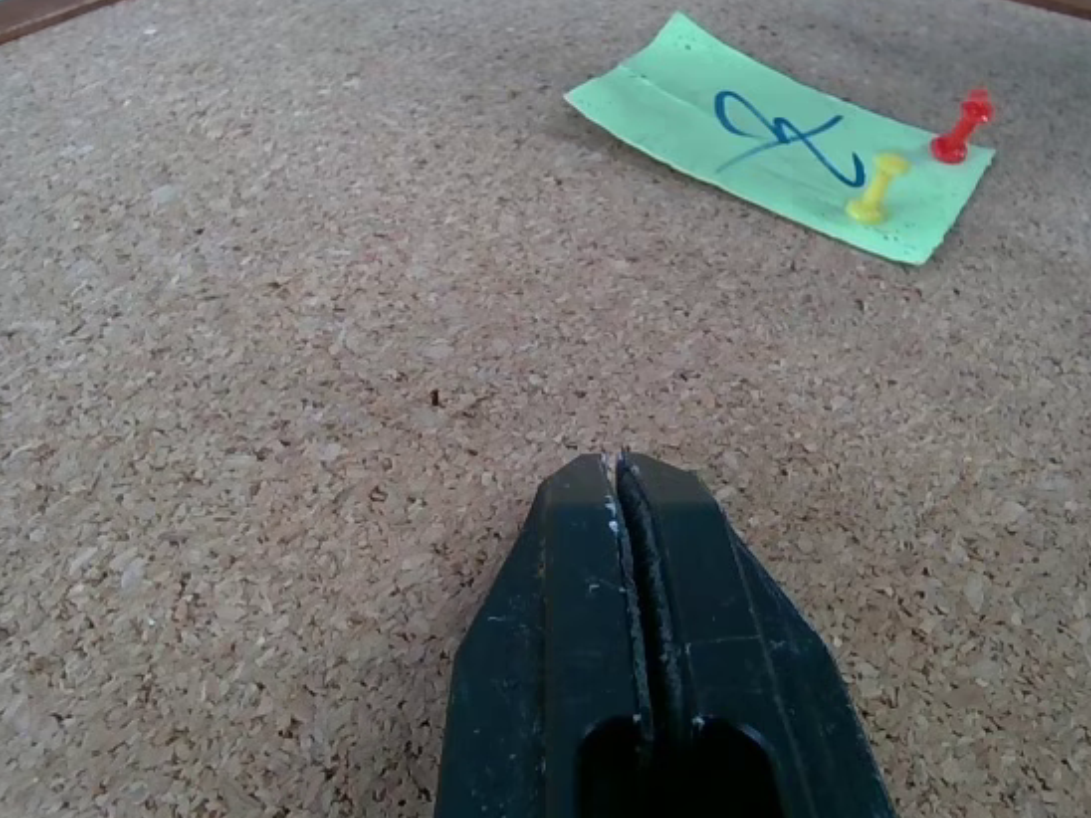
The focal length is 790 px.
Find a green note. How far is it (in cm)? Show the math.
Pixel: (711, 112)
Edges: (619, 65), (956, 213)
Size in pixels = √((956 - 619)² + (213 - 65)²) = 368 px
Real size ≈ 8.4 cm
Distance = focal length × real size / size in pixels = 790 × 8.4 / 368 = 18.0 cm
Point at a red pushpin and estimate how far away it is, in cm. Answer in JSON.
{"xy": [978, 110], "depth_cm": 16.7}
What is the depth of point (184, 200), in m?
0.15
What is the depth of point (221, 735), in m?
0.09
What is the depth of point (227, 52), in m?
0.19
